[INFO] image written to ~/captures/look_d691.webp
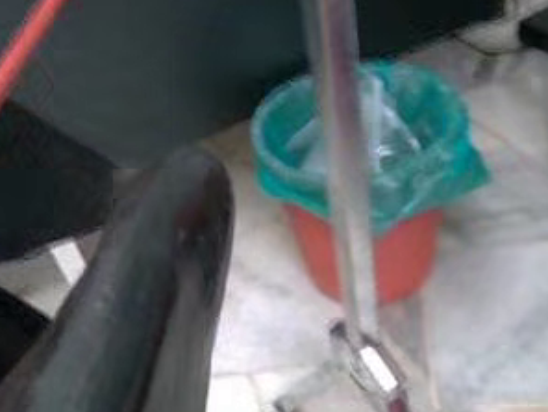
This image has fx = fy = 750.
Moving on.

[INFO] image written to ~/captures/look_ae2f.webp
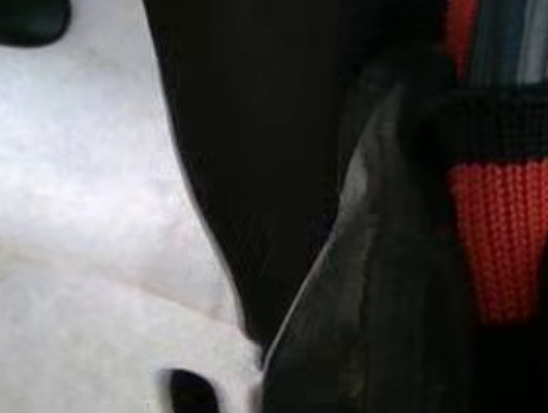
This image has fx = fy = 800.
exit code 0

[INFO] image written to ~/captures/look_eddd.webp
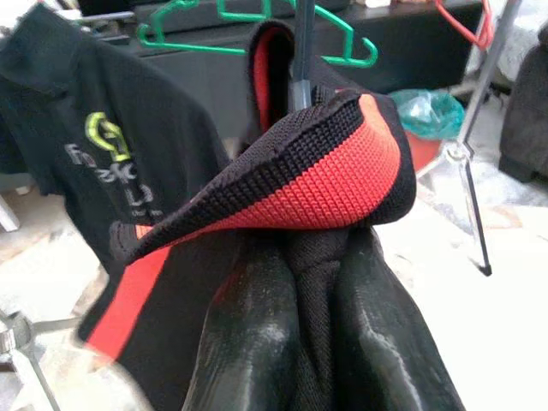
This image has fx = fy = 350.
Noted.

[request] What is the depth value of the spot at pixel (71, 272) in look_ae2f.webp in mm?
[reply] 741
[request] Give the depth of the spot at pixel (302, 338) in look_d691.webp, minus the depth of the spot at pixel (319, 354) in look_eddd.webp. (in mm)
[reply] 829
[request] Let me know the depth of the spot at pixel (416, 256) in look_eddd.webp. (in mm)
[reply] 963
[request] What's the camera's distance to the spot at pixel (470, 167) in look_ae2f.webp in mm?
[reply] 64
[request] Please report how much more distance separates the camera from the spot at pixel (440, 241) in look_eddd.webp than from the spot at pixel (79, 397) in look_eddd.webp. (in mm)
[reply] 262
